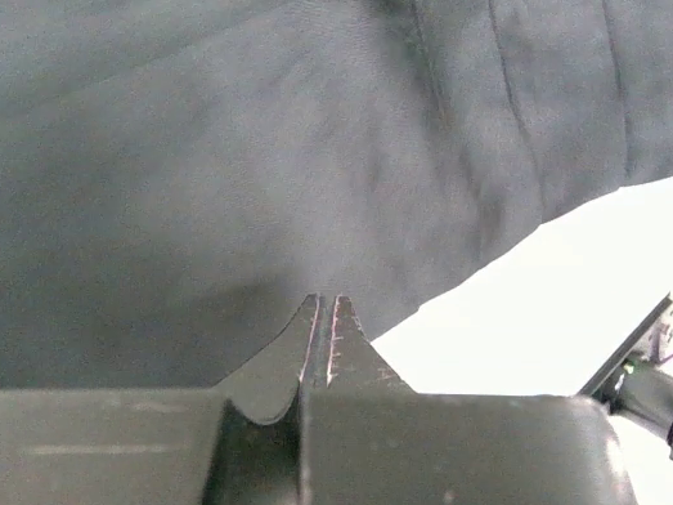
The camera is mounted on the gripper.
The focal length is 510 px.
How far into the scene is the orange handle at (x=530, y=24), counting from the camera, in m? not in this picture
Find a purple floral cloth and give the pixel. purple floral cloth not visible
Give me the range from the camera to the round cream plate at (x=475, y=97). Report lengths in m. no round cream plate in view
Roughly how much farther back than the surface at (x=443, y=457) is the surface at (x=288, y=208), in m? 0.157m
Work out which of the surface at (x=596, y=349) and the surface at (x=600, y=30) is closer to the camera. the surface at (x=600, y=30)
